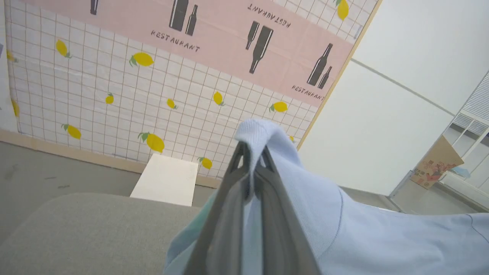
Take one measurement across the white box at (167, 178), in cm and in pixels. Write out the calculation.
True size: about 20.6 cm
Endpoints: (141, 174), (194, 184)
Size in the image = sqrt((194 - 141)^2 + (184 - 174)^2) = 54 px
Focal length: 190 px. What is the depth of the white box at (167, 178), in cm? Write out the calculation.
Distance from the camera = focal length * true size / size in the image = 190 * 20.6 / 54 = 72.5 cm
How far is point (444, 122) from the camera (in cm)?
117.3
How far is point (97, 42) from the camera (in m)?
0.619
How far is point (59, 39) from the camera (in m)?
0.599
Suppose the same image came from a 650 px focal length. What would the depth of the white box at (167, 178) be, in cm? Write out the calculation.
Distance from the camera = focal length * true size / size in the image = 650 * 20.6 / 54 = 248.0 cm
